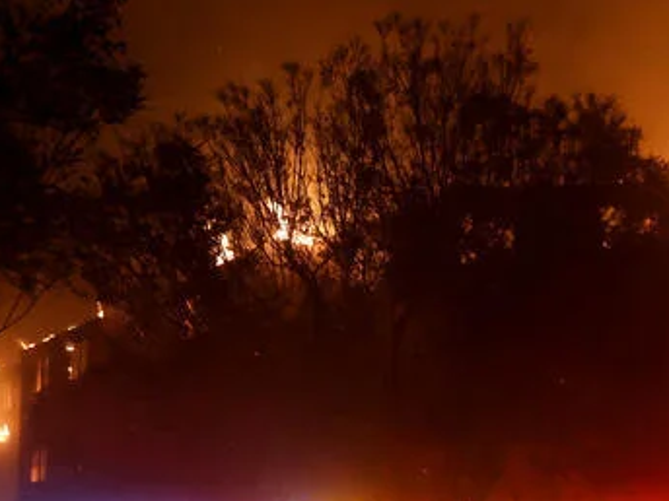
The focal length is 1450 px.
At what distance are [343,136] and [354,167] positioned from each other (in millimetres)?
497

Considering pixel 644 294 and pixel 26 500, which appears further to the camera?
pixel 26 500

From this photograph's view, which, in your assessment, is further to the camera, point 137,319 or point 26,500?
point 26,500

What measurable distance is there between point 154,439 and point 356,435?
18.3m

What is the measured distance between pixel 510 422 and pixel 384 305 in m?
2.57

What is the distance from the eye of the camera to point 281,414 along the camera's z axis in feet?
70.0

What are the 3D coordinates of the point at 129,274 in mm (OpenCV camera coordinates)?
(-2498, 317, 18559)

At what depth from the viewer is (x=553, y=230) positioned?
20.5m

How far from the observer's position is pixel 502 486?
26.2m

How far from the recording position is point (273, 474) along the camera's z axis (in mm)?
22447

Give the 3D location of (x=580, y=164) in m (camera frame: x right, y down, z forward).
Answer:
(3.58, -1.28, 21.03)

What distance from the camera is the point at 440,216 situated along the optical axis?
20.6m

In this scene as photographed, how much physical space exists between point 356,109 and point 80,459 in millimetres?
26518

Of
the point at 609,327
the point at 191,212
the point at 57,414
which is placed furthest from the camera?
the point at 57,414

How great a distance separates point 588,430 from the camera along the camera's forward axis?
21.3 metres

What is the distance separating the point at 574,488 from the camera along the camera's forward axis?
83.4 feet

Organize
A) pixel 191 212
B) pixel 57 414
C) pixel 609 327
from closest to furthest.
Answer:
pixel 191 212, pixel 609 327, pixel 57 414

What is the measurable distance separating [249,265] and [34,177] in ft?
25.9

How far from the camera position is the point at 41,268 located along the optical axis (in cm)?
1465

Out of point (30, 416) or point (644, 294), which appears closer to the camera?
point (644, 294)

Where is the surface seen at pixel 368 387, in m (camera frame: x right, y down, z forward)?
(0.48, 1.96, 20.87)

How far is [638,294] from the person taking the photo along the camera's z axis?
20591mm

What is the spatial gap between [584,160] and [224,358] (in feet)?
19.6
